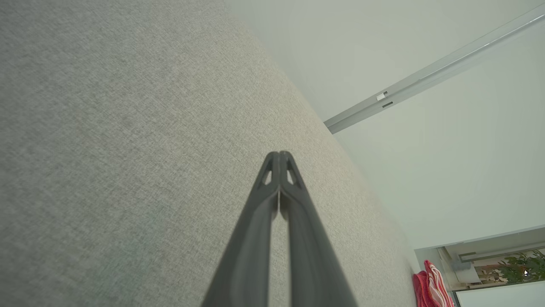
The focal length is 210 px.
depth margin the surface at (x=354, y=144) over the surface at (x=277, y=27): 22 cm
camera depth of the pale metal rail @ (x=425, y=81): 65 cm
the surface at (x=506, y=116) or the garment @ (x=429, y=285) nearer camera: the garment @ (x=429, y=285)
nearer to lens (the surface at (x=82, y=227) / the surface at (x=403, y=20)): the surface at (x=82, y=227)
camera-to-surface at (x=508, y=142) distance: 72 cm
line length the surface at (x=403, y=20) to the pale metal rail @ (x=425, y=81): 21 cm
the surface at (x=265, y=59) depth estimate: 36 cm
